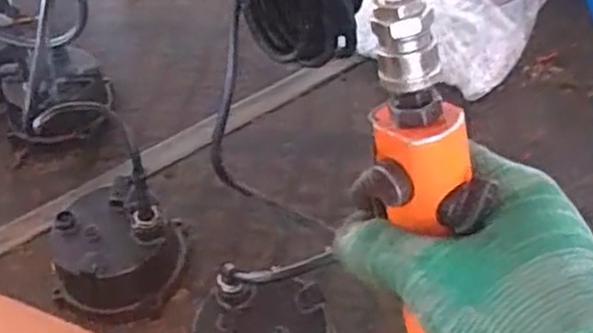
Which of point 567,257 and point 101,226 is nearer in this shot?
point 567,257

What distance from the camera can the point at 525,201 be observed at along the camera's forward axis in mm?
287

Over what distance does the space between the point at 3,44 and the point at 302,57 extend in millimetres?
513

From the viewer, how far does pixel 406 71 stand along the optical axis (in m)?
0.266

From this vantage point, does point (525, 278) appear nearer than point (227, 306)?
Yes

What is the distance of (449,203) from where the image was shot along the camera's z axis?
28.9 cm

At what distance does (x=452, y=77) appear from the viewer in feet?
2.760

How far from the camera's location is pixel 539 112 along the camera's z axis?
827 mm

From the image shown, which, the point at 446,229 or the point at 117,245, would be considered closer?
the point at 446,229

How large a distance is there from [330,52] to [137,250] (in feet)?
0.899

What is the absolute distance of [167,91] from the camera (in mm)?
902

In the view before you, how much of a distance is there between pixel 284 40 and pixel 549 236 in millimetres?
249

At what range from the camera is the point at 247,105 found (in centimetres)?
85.9

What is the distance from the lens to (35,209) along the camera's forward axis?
75.5 centimetres

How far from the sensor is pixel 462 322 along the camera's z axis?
26.6cm

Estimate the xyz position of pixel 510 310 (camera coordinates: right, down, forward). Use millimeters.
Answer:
(74, 50, 257)

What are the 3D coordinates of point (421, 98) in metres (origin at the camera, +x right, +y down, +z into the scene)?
(0.047, -0.026, 0.276)

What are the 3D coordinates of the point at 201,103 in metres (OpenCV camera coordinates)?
(-0.115, -0.076, 0.862)

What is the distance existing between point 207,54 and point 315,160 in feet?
0.843

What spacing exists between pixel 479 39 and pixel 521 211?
0.590m

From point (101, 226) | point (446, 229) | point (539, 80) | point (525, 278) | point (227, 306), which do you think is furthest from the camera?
point (539, 80)

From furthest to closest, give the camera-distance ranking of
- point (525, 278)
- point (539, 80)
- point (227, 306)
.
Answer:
point (539, 80), point (227, 306), point (525, 278)

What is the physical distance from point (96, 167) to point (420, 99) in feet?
1.928
